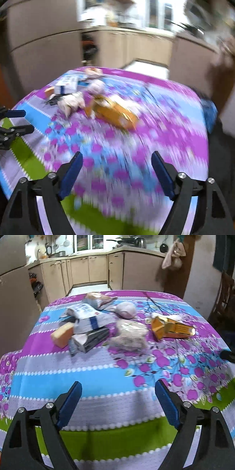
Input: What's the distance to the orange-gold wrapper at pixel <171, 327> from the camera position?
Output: Around 0.202 metres.
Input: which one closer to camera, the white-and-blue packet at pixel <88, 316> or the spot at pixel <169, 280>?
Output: The white-and-blue packet at pixel <88, 316>.
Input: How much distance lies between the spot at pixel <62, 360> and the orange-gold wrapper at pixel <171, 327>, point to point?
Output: Roughly 0.219 metres in a straight line.
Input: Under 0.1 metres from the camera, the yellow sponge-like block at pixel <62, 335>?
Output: no
